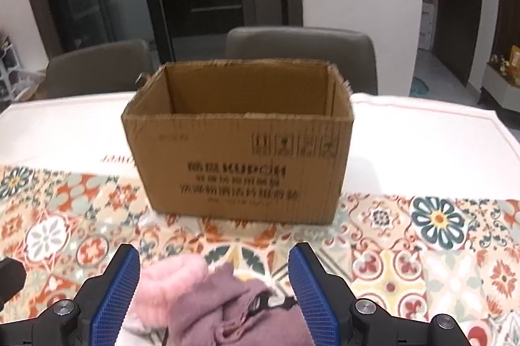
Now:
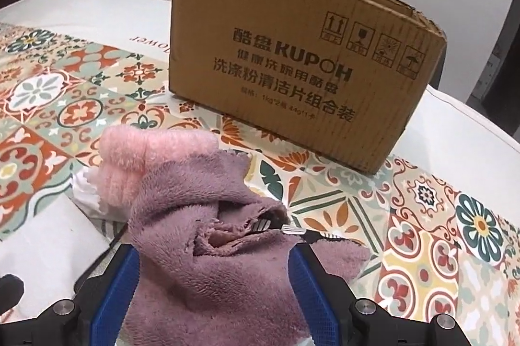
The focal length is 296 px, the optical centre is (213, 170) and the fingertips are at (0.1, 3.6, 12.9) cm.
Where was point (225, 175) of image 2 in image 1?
[218, 288]
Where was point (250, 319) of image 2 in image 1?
out of view
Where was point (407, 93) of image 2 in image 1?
[333, 168]
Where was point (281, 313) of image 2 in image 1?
out of view
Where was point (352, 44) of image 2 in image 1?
[278, 150]
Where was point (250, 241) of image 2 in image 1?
[247, 326]
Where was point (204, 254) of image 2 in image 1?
[222, 344]
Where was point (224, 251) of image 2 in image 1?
[233, 339]
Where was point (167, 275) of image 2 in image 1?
out of view
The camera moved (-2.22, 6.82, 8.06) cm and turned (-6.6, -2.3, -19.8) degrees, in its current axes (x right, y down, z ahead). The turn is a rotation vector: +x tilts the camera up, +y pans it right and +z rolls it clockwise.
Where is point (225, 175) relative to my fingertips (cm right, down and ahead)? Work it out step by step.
Match in image 1: (218, 288)
Lens distortion: too large to triangulate
Depth by eye ~ 17.1 cm
Right of the camera = (x - centre x) * depth / focal length = (225 - 213) * 17.1 / 296 = 0.7 cm
Down from the camera = (y - centre y) * depth / focal length = (175 - 170) * 17.1 / 296 = 0.3 cm
Offset = (right, down, depth) - fingertips = (0.7, 0.3, 17.1) - (0.1, 3.6, 12.9) = (0.6, -3.3, 4.2) cm
Between the fingers? no
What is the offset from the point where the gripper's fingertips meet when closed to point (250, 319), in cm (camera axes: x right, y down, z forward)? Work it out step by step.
Match in image 1: out of view, so can't triangulate
Depth by eye ~ 11.8 cm
Right of the camera ~ 1.6 cm
Down from the camera ~ 6.6 cm
Offset = (right, down, depth) - fingertips = (1.6, 6.6, 11.8) - (0.1, 3.6, 12.9) = (1.5, 3.0, -1.1) cm
Between the fingers? no
